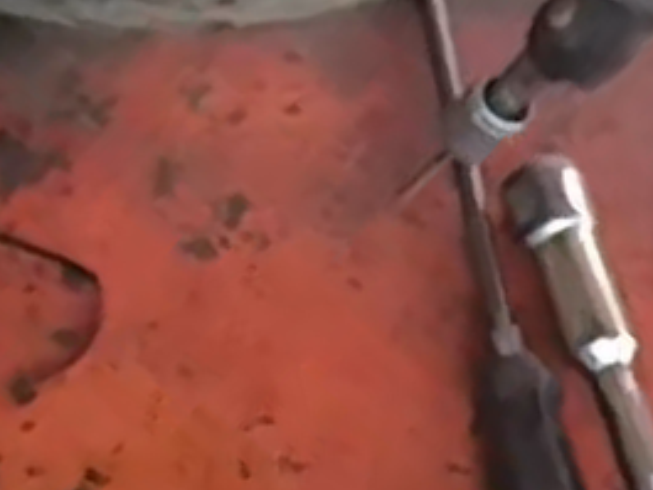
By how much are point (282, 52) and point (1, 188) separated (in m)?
0.093

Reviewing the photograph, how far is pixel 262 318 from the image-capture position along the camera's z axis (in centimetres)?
45.5

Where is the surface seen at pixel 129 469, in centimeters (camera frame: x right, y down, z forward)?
(-5.0, 5.7, 43.0)

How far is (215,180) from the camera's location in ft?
1.566

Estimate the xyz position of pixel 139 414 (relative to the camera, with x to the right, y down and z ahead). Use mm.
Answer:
(-49, 44, 438)

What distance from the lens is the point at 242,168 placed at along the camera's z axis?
1.574 ft

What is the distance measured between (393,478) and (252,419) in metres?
0.040

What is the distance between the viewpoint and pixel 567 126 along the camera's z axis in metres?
0.498

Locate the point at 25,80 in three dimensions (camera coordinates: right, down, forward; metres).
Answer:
(-0.089, -0.049, 0.495)

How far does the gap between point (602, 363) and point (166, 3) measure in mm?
146

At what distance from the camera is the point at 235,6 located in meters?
0.429

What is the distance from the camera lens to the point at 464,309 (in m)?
0.455

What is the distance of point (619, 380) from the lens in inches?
16.85

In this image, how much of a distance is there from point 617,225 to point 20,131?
172 mm

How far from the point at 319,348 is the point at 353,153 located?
6.4 cm

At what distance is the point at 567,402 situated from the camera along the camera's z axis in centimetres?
43.6

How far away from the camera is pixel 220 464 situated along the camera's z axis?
43.0cm

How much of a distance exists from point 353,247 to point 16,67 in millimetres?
117

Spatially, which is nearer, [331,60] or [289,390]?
[289,390]
